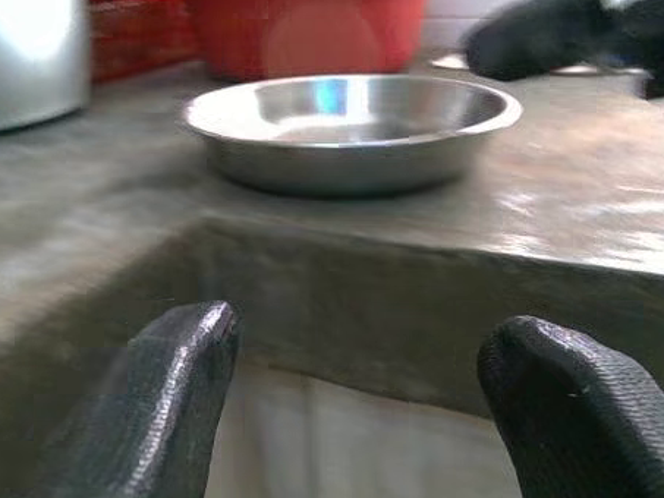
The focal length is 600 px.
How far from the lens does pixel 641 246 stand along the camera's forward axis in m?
0.220

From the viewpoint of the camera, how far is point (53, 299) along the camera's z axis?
0.197m

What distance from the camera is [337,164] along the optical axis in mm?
253

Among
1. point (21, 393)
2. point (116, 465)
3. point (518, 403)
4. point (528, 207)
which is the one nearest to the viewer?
point (116, 465)

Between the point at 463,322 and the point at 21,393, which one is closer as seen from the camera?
the point at 21,393

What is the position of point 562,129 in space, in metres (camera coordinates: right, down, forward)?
(0.144, -0.075, 0.378)

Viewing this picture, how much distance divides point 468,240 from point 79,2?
37.9 cm

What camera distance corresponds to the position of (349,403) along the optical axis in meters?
0.287

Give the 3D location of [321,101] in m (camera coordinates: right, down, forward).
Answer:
(-0.006, -0.092, 0.377)

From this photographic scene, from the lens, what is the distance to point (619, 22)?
20.9 centimetres

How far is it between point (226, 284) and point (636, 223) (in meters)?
0.176

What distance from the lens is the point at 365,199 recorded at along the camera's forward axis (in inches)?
10.81

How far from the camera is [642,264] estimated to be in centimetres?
20.6

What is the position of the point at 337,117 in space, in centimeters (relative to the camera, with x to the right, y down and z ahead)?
(0.4, -8.1, 37.3)

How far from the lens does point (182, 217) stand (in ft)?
0.861

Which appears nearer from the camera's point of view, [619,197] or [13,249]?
[13,249]

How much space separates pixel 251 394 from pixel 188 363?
0.239 m

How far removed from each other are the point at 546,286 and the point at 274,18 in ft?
1.282

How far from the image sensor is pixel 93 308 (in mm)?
208

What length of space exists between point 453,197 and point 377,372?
0.286 feet

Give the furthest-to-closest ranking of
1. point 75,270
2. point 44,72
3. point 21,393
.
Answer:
point 44,72
point 75,270
point 21,393

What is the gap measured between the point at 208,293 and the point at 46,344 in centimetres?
9.3
